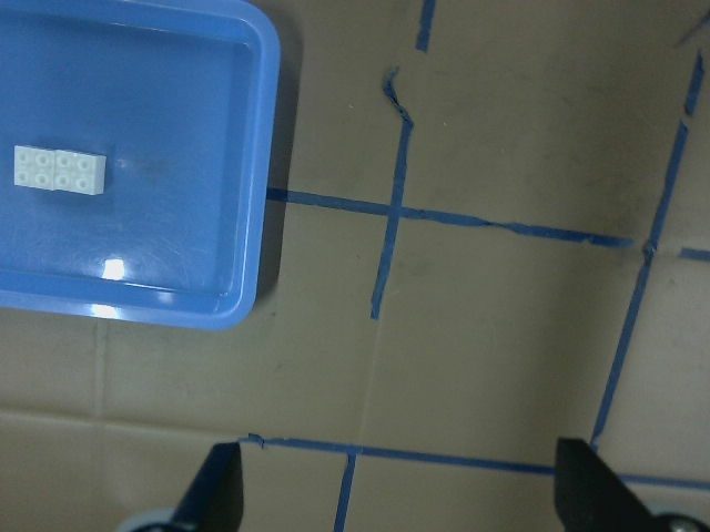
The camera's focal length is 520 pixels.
The remaining forward travel before the fingers are even with the block at pixel (33, 163) is 0.270 m.
The sideways and vertical offset from the gripper's axis to the block at pixel (33, 163) is 0.275 m left and 0.112 m up.
